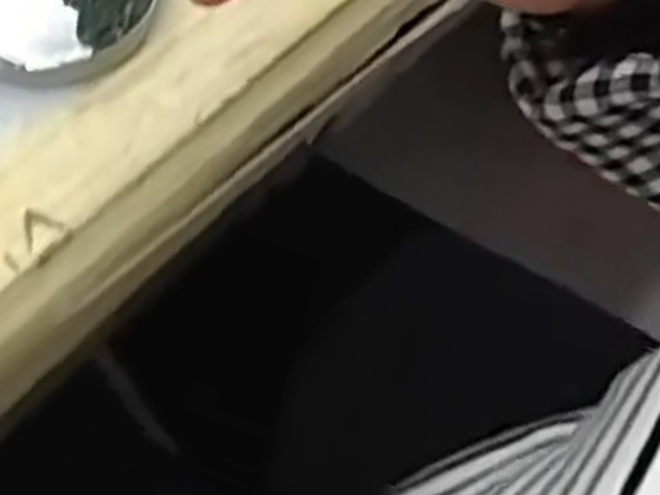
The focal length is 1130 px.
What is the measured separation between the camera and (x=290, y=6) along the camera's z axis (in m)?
0.39

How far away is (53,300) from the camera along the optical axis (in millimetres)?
355

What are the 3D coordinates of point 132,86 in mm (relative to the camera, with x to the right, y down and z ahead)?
(-68, -55, 381)

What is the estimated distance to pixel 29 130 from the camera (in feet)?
1.22

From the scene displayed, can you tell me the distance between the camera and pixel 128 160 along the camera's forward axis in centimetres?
36.6

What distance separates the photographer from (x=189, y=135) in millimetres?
370

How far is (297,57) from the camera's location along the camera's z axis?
1.305 ft

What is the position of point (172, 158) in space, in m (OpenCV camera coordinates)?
(-0.052, -0.030, 0.371)

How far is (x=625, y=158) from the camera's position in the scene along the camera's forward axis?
321 mm

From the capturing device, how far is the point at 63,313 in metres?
0.36

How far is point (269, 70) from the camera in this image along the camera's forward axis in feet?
1.29
